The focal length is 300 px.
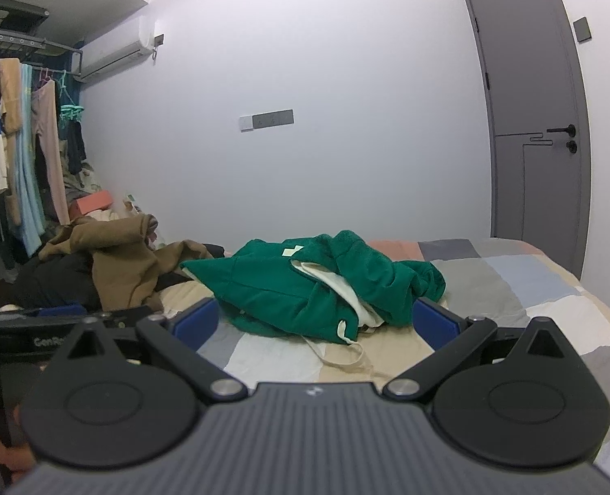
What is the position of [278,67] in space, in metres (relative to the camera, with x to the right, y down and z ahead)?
(-0.170, -1.112, 1.631)

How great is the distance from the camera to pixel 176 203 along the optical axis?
6.360 ft

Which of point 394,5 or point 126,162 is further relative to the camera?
point 126,162

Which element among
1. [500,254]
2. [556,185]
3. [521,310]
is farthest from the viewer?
[556,185]

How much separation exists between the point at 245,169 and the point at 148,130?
31.13 inches

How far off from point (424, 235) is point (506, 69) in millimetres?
1178

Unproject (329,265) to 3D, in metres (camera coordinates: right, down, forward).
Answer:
(0.048, 0.035, 0.589)

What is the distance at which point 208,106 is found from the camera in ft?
5.693

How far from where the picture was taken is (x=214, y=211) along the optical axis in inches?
75.99

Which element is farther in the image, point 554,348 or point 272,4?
point 272,4

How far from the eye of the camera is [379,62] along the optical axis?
1564mm

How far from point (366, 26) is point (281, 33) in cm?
54.9

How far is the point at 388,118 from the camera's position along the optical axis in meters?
1.664

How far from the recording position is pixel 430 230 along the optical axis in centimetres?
183.7

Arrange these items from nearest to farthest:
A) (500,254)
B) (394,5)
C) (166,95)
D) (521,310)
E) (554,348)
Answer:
(554,348), (521,310), (500,254), (394,5), (166,95)

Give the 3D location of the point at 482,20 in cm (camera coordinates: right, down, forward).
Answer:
(111.0, -140.8, 123.4)

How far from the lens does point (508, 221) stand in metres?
1.537

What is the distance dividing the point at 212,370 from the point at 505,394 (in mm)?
66

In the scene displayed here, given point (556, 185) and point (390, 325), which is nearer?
point (390, 325)

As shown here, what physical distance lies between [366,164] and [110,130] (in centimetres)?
190.2

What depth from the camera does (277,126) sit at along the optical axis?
5.713 feet

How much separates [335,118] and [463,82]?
0.890m

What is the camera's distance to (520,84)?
43.77 inches
